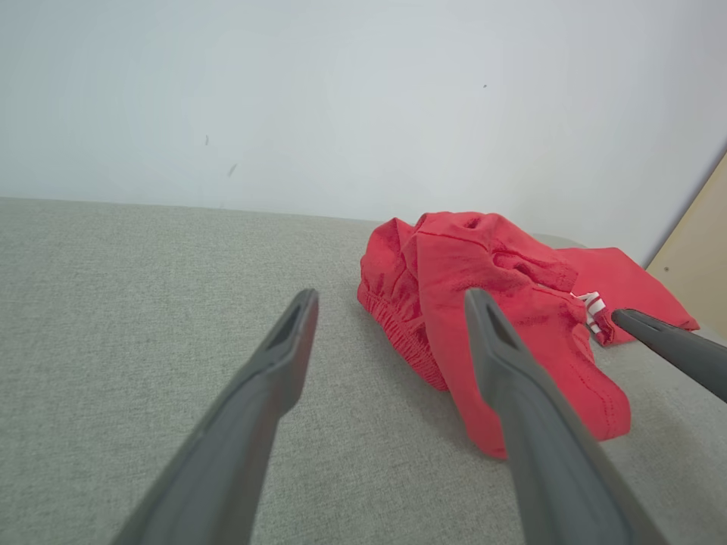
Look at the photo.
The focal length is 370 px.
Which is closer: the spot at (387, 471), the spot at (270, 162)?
The closer one is the spot at (387, 471).
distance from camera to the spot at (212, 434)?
Its depth is about 6.4 cm.
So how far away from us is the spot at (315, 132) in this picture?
Looks like 52.3 cm.
